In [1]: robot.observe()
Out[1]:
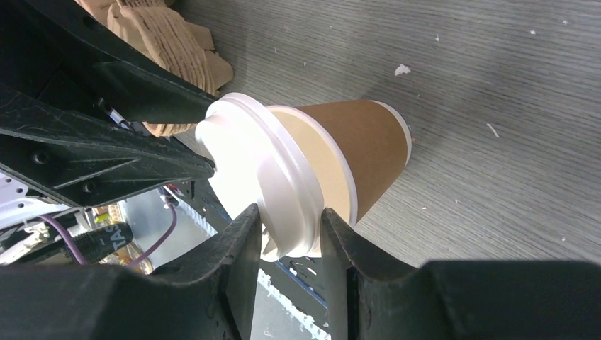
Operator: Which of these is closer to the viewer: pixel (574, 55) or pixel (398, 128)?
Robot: pixel (574, 55)
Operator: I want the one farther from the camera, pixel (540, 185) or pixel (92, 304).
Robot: pixel (540, 185)
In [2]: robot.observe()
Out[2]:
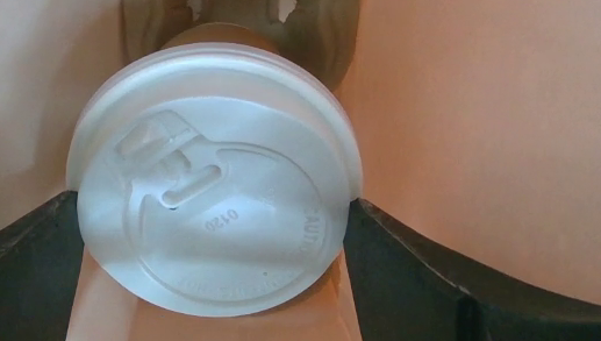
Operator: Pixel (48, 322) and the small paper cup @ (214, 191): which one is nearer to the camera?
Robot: pixel (48, 322)
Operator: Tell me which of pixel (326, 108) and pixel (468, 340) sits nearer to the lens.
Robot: pixel (468, 340)
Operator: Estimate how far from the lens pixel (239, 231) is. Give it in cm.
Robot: 14.5 cm
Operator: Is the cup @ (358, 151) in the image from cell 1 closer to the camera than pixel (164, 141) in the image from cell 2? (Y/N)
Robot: N
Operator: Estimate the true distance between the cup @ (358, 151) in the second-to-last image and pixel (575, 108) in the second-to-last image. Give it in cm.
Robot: 10.5 cm
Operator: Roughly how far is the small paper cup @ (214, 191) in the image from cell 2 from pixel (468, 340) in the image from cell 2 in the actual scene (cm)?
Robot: 7.8 cm
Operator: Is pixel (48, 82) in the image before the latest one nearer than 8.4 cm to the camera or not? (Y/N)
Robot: N
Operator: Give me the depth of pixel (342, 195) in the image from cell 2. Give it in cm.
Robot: 14.2 cm
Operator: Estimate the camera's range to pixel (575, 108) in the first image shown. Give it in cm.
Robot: 14.5 cm
